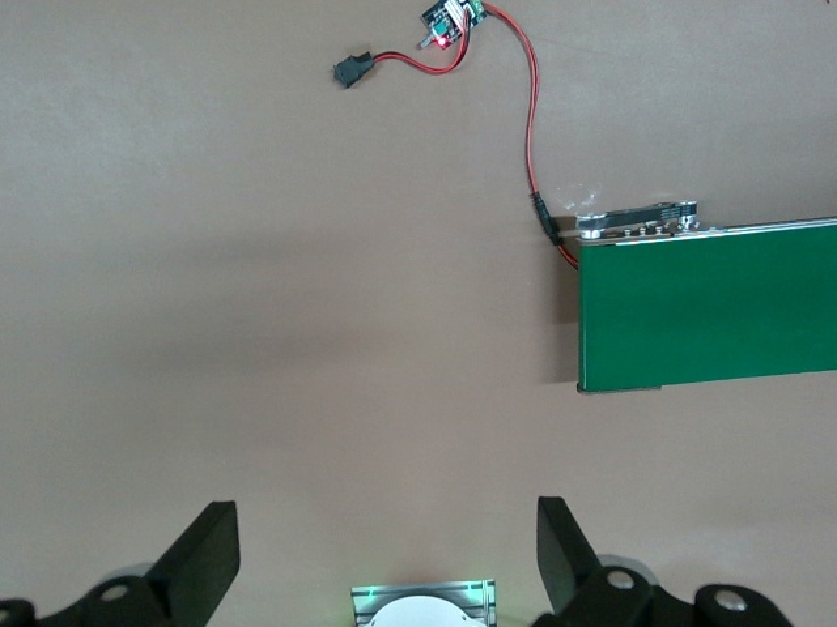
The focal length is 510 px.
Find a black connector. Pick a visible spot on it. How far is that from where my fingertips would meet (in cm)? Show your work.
Where the fingertips would meet: pixel (390, 510), depth ~ 16.4 cm
Black connector: pixel (349, 71), depth ~ 46.7 cm
Forward = object depth - fingertip depth = 46.7 - 16.4 = 30.3 cm
Right of the fingertips ~ -5.7 cm
Down from the fingertips ~ -29.2 cm
Total distance = sqrt(forward**2 + right**2 + down**2) = sqrt(30.3**2 + (-5.7)**2 + (-29.2)**2) = 42.5 cm
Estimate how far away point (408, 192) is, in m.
0.515
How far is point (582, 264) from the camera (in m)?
0.473
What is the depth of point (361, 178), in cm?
51.1
